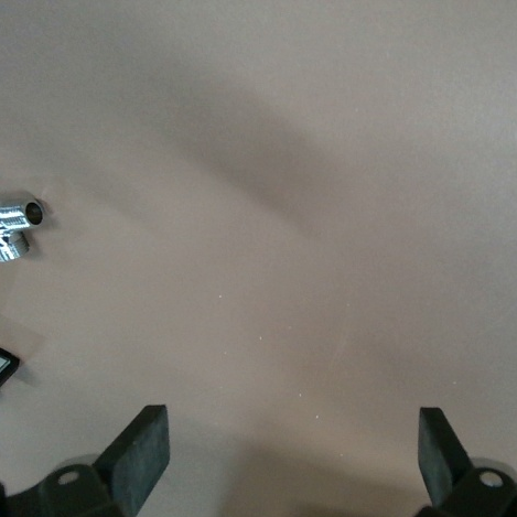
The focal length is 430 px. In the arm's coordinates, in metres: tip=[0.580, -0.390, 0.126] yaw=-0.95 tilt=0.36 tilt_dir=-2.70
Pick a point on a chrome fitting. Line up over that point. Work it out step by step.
Chrome fitting: pixel (4, 218)
Where the gripper would land: (316, 276)
Error right in the picture ≈ -0.190 m
Error up in the picture ≈ 0.045 m
Picture right, in the arm's axes = (cos(yaw), sin(yaw)) = (cos(-0.95), sin(-0.95)) = (0.582, -0.813)
Picture up, in the arm's axes = (-sin(yaw), cos(yaw)) = (0.813, 0.582)
Move = error right · picture right + error up · picture up = -0.190 · (0.582, -0.813) + 0.045 · (0.813, 0.582) = (-0.074, 0.181) m
Goal = tip + move = (0.580, -0.390) + (-0.074, 0.181) = (0.506, -0.209) m
Distance to move = √((-0.074)² + 0.181²) = 0.196 m
Lined up to begin with (within 0.02 m)? 0.196 ≥ 0.02, so no
